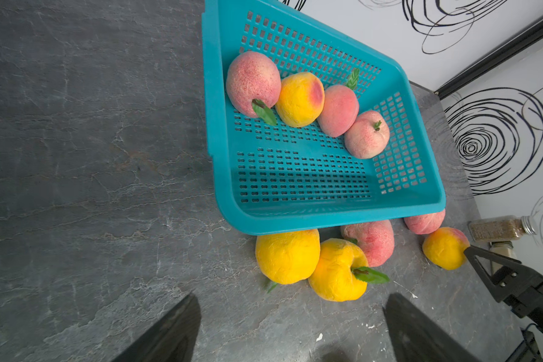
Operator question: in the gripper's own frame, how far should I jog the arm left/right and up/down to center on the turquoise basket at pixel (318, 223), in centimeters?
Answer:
2.4 right, 2.8 down
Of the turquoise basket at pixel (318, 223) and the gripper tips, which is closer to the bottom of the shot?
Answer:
the gripper tips
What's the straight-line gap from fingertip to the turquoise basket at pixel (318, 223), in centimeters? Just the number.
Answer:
10.2
